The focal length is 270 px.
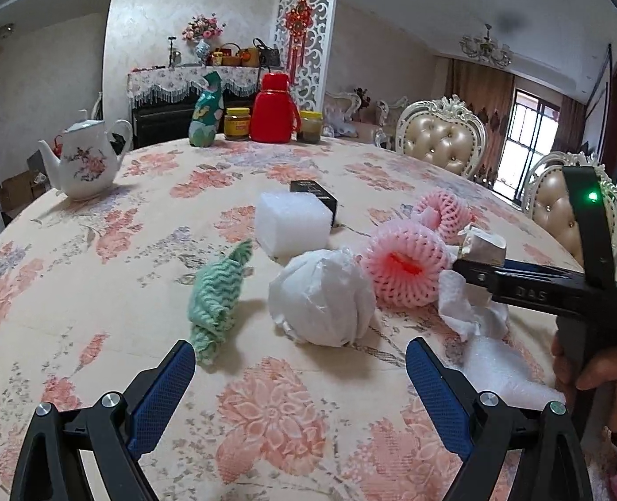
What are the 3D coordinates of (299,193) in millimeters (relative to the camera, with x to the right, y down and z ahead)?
(-10, -65, 306)

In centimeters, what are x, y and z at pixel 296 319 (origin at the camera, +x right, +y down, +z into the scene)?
(-0.8, 4.6, 17.9)

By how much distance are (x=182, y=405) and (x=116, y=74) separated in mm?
2761

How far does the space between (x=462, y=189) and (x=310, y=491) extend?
81.0 centimetres

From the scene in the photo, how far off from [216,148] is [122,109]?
2018 millimetres

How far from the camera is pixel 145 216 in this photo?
13.20 inches

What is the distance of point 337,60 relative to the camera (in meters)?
3.080

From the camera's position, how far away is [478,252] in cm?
20.3

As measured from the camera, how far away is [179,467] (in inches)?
3.93

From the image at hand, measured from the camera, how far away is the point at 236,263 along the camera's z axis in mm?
205

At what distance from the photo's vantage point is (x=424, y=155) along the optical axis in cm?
131.8

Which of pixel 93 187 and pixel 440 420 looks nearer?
pixel 440 420

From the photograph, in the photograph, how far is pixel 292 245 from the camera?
0.269m

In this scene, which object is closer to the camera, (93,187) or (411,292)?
(411,292)

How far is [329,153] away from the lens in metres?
0.767

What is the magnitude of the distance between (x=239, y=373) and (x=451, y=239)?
0.294 metres

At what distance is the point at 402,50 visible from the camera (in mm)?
3624

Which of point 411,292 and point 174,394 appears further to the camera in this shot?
point 411,292

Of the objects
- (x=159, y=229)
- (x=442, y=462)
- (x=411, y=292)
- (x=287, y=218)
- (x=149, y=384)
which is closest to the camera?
(x=149, y=384)

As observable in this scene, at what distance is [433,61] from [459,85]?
731mm

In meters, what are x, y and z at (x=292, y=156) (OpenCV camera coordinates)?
(-0.040, -0.247, 0.684)

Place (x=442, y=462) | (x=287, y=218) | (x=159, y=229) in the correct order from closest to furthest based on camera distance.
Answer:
1. (x=442, y=462)
2. (x=287, y=218)
3. (x=159, y=229)

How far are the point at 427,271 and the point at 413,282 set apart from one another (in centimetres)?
1.7
